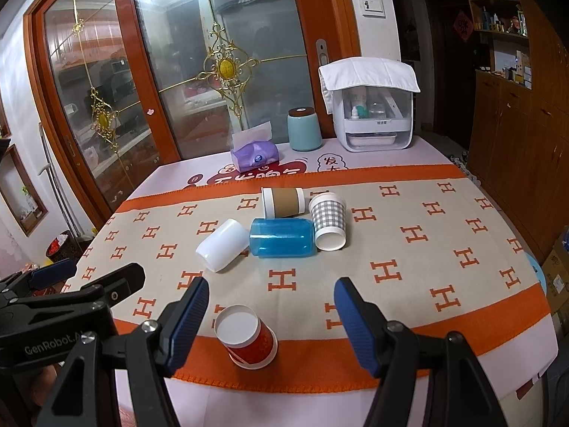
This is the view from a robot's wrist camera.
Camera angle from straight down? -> 52 degrees.
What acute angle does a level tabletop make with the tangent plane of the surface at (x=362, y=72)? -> 49 degrees.
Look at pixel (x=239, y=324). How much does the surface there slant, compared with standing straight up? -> 86 degrees.
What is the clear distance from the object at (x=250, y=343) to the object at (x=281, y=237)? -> 13.6 cm.
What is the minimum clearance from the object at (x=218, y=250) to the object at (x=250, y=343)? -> 12.4 cm.
